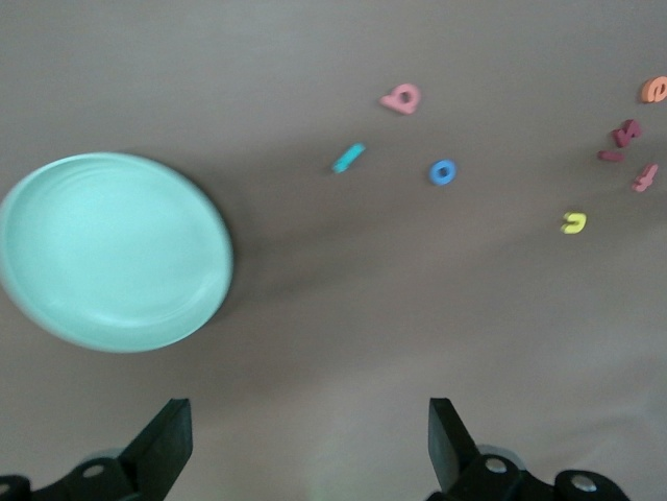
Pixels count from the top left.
Query: In this picture, how far from the camera is the spot at column 29, row 442? Round it.
Result: 45 cm
Query: How far is the spot at column 515, row 76 beyond the spot at column 7, row 135 as seen from the camera? Round it.
Result: 6 cm
Query: What's the depth to the spot at column 182, row 356? Round it.
Result: 45 cm
Query: How far apart, point to point, are the spot at column 454, row 428 and the spot at column 182, row 356? Round it.
Result: 39 cm
Query: Okay, the spot at column 179, row 312 versus the spot at column 454, row 428: which one's closer to the camera?
Result: The spot at column 454, row 428
Query: What's the z-distance of the spot at column 589, row 354 from the camera? Round it.
Result: 56 cm
